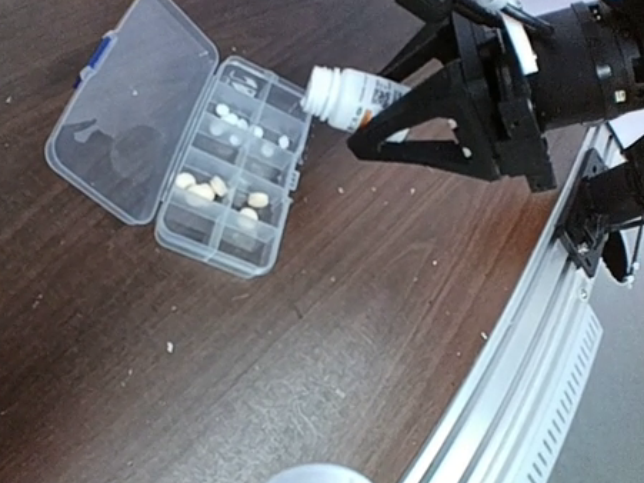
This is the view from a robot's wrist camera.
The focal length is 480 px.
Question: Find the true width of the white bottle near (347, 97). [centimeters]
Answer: 4.0 centimeters.

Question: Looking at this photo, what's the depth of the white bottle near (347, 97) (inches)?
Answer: 9.2 inches.

